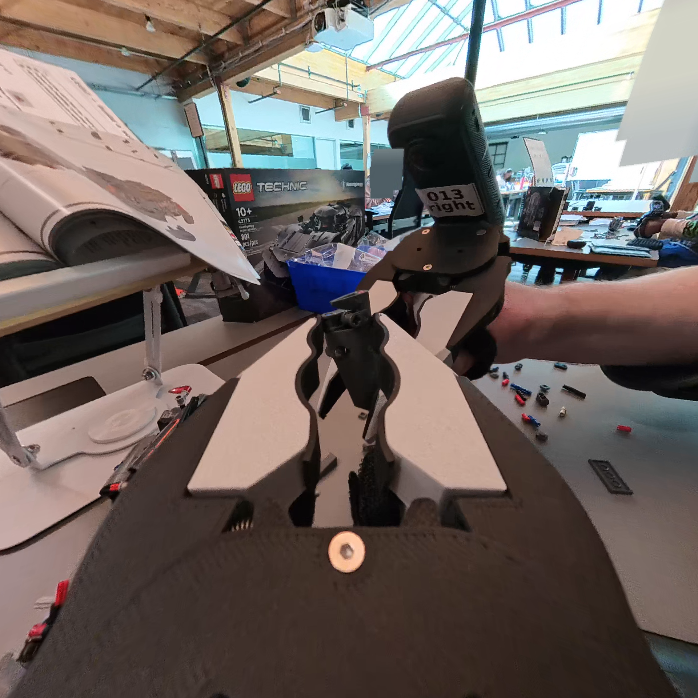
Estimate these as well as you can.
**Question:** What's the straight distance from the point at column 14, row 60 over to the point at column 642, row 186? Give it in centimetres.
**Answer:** 594.2 centimetres

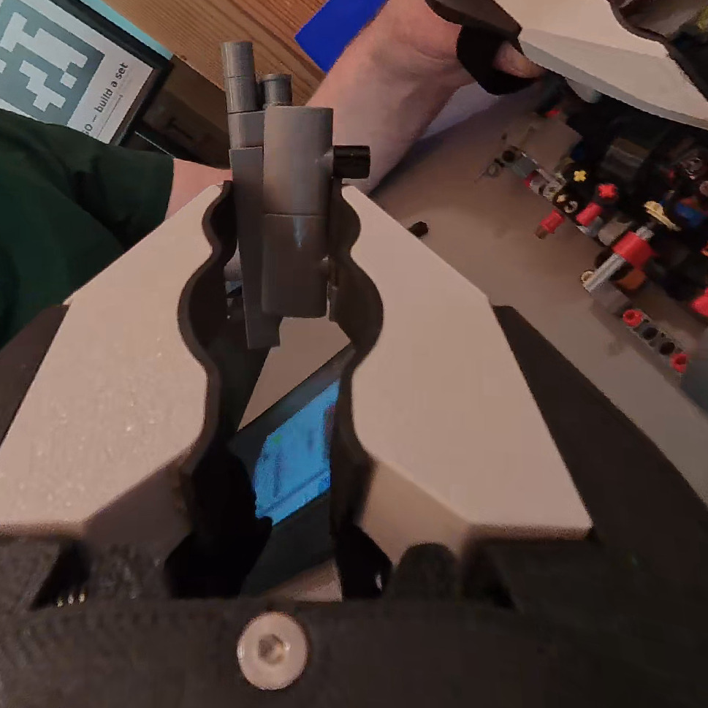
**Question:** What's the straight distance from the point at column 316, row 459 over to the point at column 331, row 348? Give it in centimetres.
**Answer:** 9.3 centimetres

